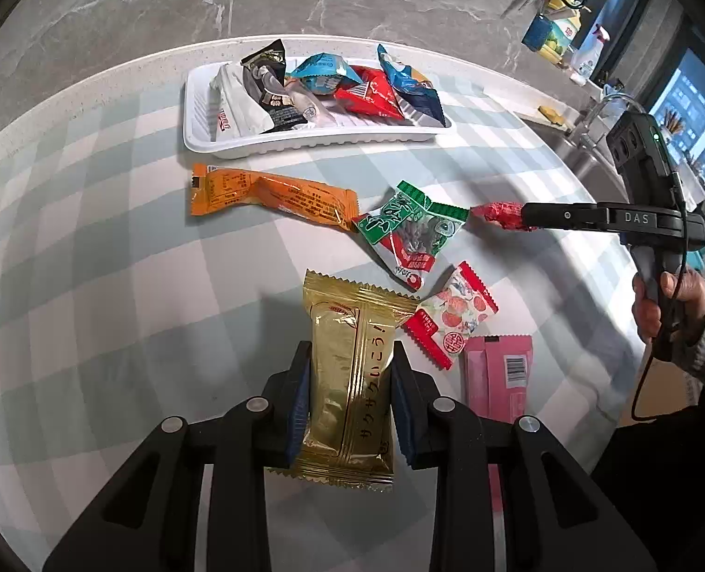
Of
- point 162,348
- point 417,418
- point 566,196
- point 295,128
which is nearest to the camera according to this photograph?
point 417,418

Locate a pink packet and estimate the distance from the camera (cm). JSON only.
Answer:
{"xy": [498, 375], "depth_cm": 16.6}

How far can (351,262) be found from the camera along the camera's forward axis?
0.206 meters

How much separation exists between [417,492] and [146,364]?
0.597 ft

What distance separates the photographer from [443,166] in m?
0.306

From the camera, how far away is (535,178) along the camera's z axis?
1.231 feet

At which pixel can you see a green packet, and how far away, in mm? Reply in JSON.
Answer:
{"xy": [409, 230], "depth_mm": 214}

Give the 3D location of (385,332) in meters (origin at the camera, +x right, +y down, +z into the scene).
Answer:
(0.014, 0.019, 0.119)

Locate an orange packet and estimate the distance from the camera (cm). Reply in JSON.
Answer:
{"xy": [275, 195], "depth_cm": 19.5}

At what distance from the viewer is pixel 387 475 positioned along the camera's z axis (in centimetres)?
9.6

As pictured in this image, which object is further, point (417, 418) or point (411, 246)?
point (411, 246)

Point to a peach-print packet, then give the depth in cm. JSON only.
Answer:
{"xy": [451, 316], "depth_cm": 19.1}

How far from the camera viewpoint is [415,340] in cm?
18.8

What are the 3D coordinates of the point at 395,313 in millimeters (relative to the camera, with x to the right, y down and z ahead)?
(19, 12, 123)

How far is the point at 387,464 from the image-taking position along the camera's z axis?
3.86 inches

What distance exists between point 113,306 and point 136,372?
51 millimetres

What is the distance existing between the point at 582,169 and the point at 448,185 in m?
1.230

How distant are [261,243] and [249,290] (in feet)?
0.124

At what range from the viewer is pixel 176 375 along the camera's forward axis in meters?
0.141

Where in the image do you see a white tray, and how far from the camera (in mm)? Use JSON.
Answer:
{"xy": [311, 140], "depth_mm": 246}

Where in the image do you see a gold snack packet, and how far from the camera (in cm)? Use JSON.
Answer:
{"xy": [353, 378], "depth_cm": 11.0}

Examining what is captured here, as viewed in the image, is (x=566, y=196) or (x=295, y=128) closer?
(x=295, y=128)

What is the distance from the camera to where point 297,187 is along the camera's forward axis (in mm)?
196
